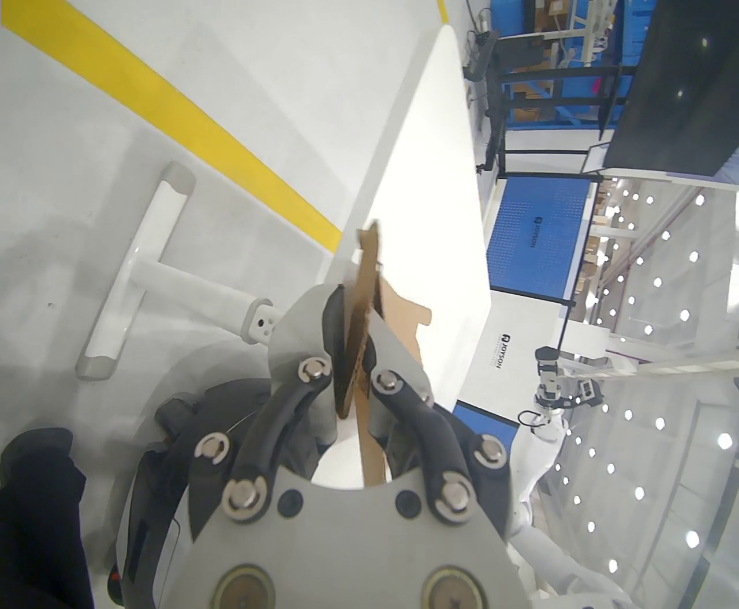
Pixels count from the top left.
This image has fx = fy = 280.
Is the point at (451, 23) set back farther from the camera than the point at (481, 147)? -> No
Is the point at (164, 394) set back farther from the camera than the point at (597, 436)? -> No
Is the point at (654, 250) set back farther from the camera than the point at (333, 359)? -> Yes
